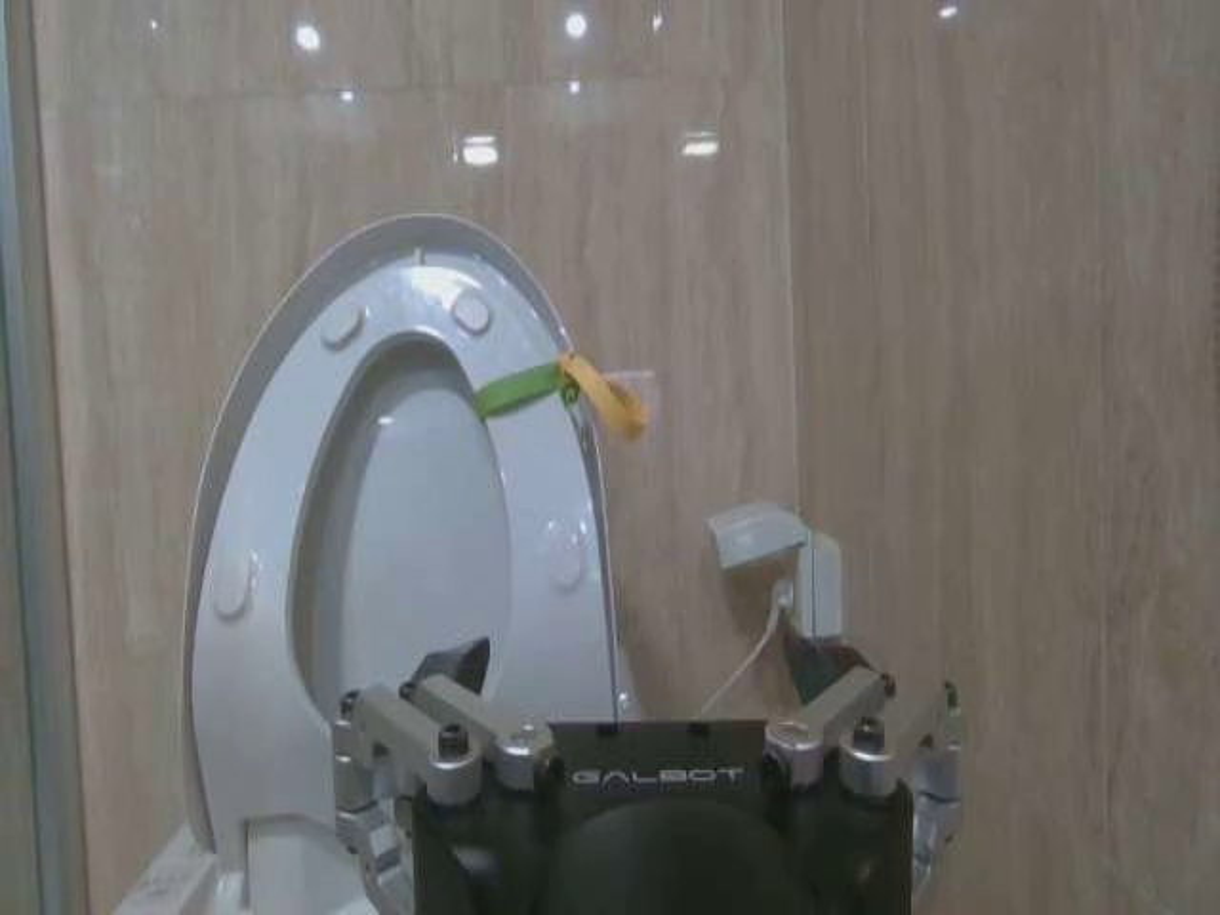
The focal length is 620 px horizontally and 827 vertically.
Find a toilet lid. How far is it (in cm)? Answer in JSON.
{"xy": [426, 294], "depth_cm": 62.4}
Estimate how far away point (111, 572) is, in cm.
88.1
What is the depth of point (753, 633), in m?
0.927
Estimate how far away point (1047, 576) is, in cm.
43.0
